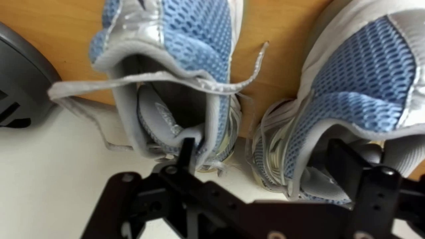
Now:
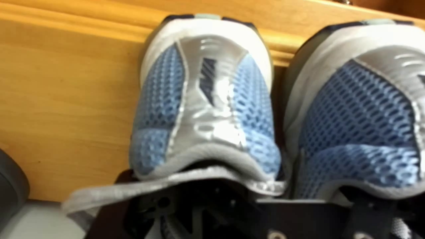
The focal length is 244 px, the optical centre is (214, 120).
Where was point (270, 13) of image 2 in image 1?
out of view
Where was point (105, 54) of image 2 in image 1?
out of view
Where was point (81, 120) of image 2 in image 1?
[88, 24]
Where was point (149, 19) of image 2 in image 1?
out of view
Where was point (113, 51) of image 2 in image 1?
out of view
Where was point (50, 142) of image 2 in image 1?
[69, 44]
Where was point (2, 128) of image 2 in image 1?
[31, 28]
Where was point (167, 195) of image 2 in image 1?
on the gripper
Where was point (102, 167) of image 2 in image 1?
hidden
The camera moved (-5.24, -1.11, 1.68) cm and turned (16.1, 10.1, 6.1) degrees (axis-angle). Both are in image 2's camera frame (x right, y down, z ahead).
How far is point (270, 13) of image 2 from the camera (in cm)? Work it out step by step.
Same point in image 1: out of view, so can't triangulate
Depth ≈ 19.1 cm
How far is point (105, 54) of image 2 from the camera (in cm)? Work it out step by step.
Same point in image 1: out of view, so can't triangulate
Depth ≈ 16.0 cm
